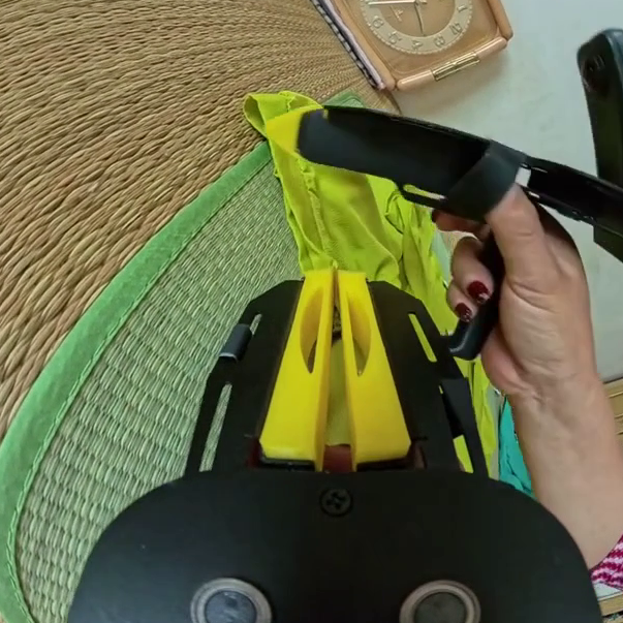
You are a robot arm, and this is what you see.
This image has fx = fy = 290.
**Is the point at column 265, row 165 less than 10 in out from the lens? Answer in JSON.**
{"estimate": true}

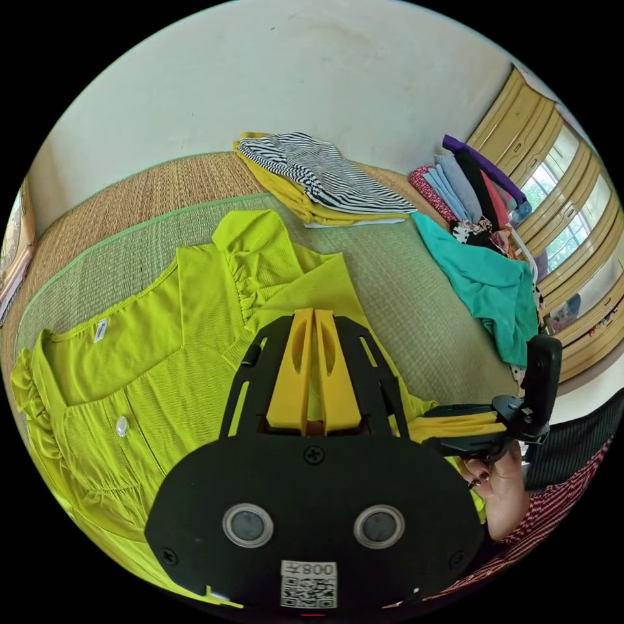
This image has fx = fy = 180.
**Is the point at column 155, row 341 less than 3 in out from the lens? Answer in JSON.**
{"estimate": false}

